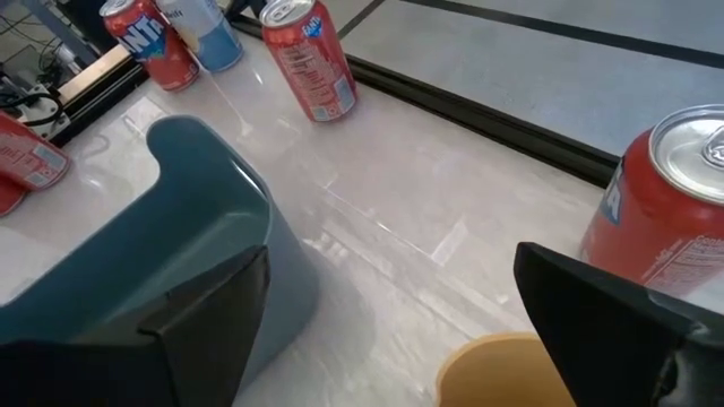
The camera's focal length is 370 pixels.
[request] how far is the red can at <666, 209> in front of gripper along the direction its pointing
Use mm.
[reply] 57 millimetres
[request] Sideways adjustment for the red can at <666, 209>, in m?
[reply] right: 0.127 metres
